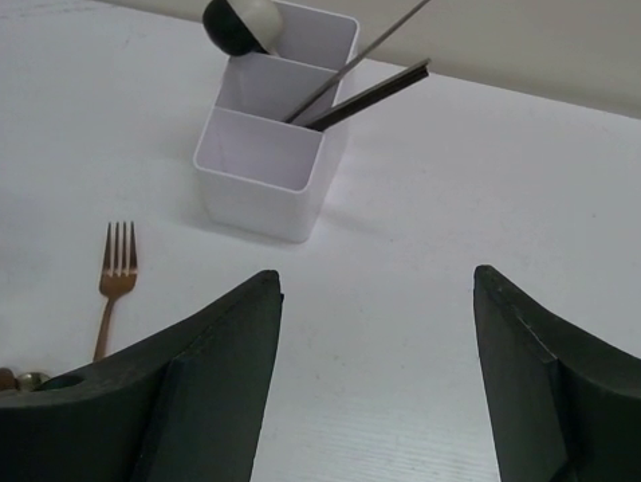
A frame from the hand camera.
Q: how far do the fingers have to go forward to get to the organizer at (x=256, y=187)
(1) 19.4 cm
(2) 11.9 cm
A: 1
Q: how far left or right do the fingers have to go to be in line with the organizer
(1) right 10.0 cm
(2) left 10.0 cm
A: 2
